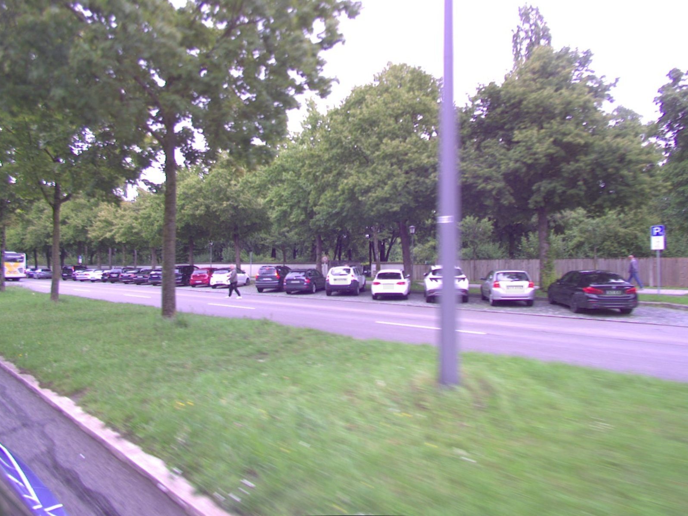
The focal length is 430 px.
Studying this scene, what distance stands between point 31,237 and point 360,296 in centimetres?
5827

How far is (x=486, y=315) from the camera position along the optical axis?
1406 centimetres

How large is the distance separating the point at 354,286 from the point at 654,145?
47.8ft

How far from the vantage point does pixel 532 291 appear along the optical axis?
16.7 meters

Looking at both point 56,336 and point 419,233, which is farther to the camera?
point 419,233

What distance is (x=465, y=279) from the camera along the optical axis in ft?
60.4

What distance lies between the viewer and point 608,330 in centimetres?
1049

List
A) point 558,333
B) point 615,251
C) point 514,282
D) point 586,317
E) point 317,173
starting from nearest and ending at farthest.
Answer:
point 558,333
point 586,317
point 514,282
point 317,173
point 615,251

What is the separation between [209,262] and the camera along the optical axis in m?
62.8

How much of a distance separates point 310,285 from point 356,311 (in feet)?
33.1

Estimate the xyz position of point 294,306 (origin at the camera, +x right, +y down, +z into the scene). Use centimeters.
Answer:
(-197, 189, 1726)

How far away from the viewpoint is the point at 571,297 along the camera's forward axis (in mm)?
15264

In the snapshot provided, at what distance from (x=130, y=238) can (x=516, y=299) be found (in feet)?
141

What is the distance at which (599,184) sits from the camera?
17.3m

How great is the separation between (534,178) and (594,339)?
39.0ft

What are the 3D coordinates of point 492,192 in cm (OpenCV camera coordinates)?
(665, -286, 1896)

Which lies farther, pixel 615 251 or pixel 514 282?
pixel 615 251

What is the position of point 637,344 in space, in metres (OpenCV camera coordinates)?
(5.73, 1.64, 8.17)

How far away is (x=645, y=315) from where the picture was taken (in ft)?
45.1

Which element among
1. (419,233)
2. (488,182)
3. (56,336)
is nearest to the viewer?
(56,336)

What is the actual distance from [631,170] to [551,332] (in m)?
10.7

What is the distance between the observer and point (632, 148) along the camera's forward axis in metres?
16.0

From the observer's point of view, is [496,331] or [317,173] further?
[317,173]
